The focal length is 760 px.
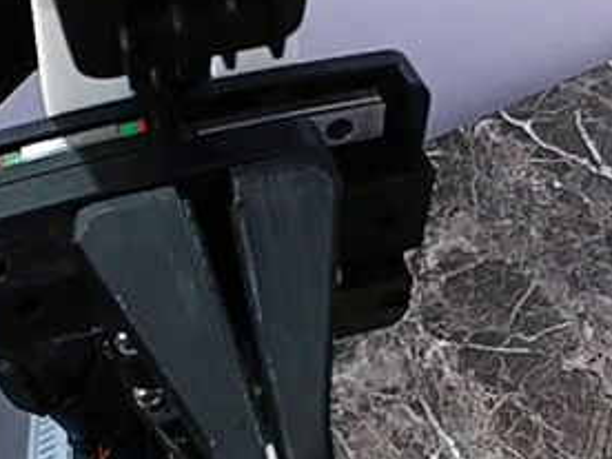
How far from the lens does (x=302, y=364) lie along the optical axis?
12.1 cm

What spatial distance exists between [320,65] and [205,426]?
0.256ft

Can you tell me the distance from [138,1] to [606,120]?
22.75 inches

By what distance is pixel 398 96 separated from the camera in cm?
15.8

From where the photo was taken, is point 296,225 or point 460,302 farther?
point 460,302

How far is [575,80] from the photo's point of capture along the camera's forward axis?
65.8 centimetres

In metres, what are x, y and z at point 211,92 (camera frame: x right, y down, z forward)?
(-0.018, -0.027, 0.148)

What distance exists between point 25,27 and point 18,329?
117 mm

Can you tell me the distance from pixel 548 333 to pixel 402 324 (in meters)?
0.104

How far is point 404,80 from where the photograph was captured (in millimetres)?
156

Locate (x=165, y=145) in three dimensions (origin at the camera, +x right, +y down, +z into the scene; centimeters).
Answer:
(-2.6, -1.6, 13.8)

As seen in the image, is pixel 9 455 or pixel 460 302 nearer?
pixel 460 302

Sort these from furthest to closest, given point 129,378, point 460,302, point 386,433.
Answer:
point 460,302 > point 386,433 > point 129,378

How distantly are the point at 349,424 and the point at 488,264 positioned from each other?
155 millimetres

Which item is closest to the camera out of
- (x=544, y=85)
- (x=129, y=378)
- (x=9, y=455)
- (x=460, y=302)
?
(x=129, y=378)

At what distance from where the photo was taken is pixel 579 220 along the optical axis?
0.529 meters

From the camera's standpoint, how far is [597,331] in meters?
0.452

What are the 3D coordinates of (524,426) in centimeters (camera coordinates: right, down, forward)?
(12.9, 11.4, 42.4)

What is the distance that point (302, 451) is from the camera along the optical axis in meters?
0.116

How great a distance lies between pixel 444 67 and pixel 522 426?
0.374 meters

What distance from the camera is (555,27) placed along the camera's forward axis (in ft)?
2.247

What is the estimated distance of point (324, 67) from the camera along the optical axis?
0.506 ft

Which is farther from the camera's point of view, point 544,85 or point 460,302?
point 544,85
